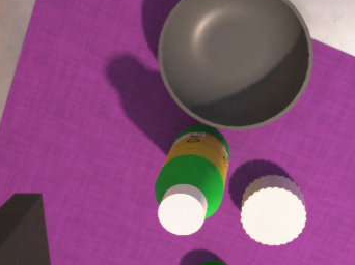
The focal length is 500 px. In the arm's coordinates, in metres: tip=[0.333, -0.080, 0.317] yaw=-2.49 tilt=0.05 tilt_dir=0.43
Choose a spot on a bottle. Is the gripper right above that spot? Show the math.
Bottle: pixel (192, 179)
Going straight down, the gripper lands at: (253, 23)
Error right in the picture ≈ -0.037 m
Error up in the picture ≈ -0.094 m
Picture right, in the arm's axes = (cos(yaw), sin(yaw)) = (cos(-2.49), sin(-2.49)) = (-0.795, -0.606)
Picture up, in the arm's axes = (-sin(yaw), cos(yaw)) = (0.606, -0.795)
Move = error right × picture right + error up × picture up = -0.037 × (-0.795, -0.606) + (-0.094) × (0.606, -0.795) = (-0.028, 0.097) m
Goal = tip + move = (0.333, -0.080) + (-0.028, 0.097) = (0.305, 0.017) m
Length of the move = √((-0.028)² + 0.097²) = 0.101 m
Lined up (within 0.02 m)? 0.101 ≥ 0.02, so no
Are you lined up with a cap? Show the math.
Cap: pixel (273, 210)
Going straight down, the gripper lands at: (253, 23)
Error right in the picture ≈ 0.018 m
Error up in the picture ≈ -0.150 m
Picture right, in the arm's axes = (cos(yaw), sin(yaw)) = (cos(-2.49), sin(-2.49)) = (-0.795, -0.606)
Picture up, in the arm's axes = (-sin(yaw), cos(yaw)) = (0.606, -0.795)
Move = error right × picture right + error up × picture up = 0.018 × (-0.795, -0.606) + (-0.150) × (0.606, -0.795) = (-0.105, 0.108) m
Goal = tip + move = (0.333, -0.080) + (-0.105, 0.108) = (0.228, 0.028) m
Length of the move = √((-0.105)² + 0.108²) = 0.151 m
Lined up (within 0.02 m)? 0.151 ≥ 0.02, so no
